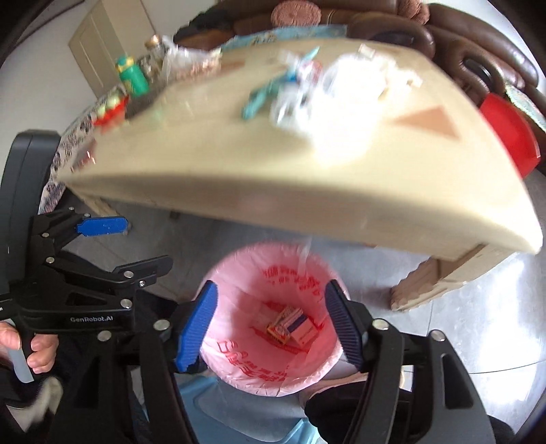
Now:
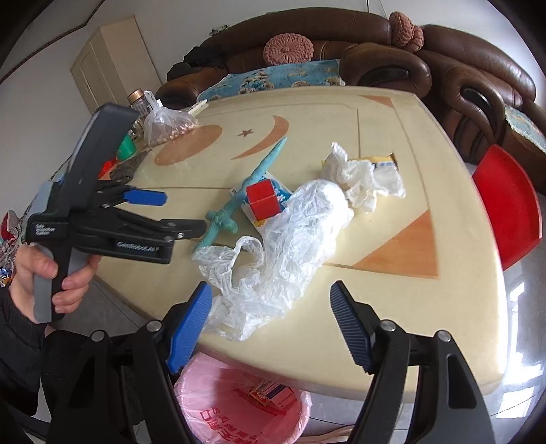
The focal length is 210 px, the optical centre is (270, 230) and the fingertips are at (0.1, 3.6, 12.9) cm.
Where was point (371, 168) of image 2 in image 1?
[393, 62]
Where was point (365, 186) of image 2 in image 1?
[390, 74]
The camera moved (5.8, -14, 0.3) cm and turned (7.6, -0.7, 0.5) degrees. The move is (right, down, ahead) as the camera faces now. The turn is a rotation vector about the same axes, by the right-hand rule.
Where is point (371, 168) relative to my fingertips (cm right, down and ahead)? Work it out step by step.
Match in image 1: (393, 62)
Lens distortion: too large to triangulate
Depth ≈ 20.6 cm
Right of the camera ≈ 11.2 cm
Down from the camera ≈ -6.9 cm
From the fingertips = (right, down, depth) − fingertips = (11.2, -6.9, 20.6) − (0.1, 3.6, 12.9) = (11.1, -10.5, 7.7) cm
Between the fingers? no
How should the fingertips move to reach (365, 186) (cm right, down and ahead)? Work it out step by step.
Match in image 1: (390, 74)
Lens distortion: too large to triangulate
Depth ≈ 21.4 cm
Right of the camera ≈ 10.6 cm
Down from the camera ≈ -4.9 cm
From the fingertips = (right, down, depth) − fingertips = (10.6, -4.9, 21.4) − (0.1, 3.6, 12.9) = (10.5, -8.5, 8.5) cm
Between the fingers? no
